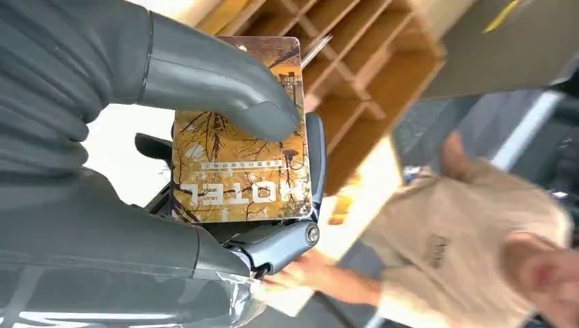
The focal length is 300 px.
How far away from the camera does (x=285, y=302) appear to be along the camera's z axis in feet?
1.795

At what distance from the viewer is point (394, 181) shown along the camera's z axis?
24.16 inches

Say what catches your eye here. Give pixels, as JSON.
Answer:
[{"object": "card", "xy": [238, 137]}]

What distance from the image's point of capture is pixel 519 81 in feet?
1.051
